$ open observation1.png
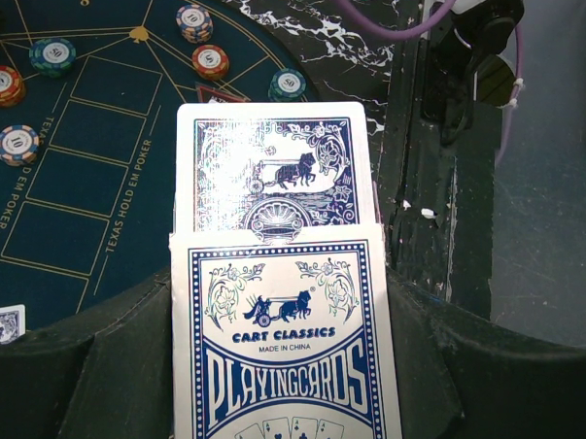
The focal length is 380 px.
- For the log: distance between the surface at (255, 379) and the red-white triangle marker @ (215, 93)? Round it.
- about 41 cm
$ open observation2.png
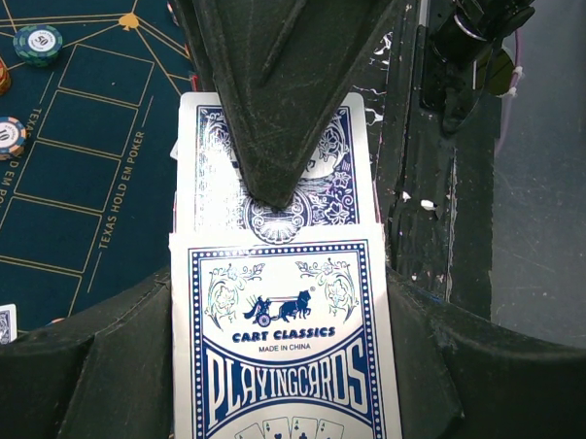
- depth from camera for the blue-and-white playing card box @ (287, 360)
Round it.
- about 11 cm
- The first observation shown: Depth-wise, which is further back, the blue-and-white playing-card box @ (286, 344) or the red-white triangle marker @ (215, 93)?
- the red-white triangle marker
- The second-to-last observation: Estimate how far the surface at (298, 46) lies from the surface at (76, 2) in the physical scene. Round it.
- about 28 cm
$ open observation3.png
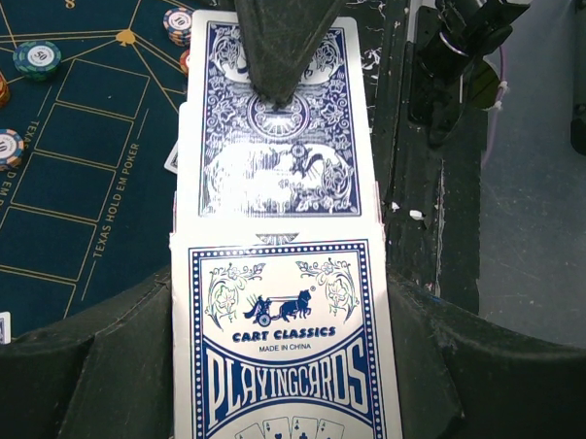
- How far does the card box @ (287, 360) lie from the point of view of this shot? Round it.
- about 11 cm
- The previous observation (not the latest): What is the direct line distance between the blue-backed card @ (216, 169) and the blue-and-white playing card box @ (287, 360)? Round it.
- about 6 cm
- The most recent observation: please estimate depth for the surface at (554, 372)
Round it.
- about 3 cm
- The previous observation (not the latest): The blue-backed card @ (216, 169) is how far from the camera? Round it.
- about 12 cm
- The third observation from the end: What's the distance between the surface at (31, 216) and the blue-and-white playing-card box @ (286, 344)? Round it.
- about 38 cm
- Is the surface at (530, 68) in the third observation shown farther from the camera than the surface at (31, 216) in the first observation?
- yes
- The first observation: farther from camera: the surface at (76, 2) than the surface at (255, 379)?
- yes
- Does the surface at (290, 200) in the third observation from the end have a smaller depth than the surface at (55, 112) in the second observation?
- yes
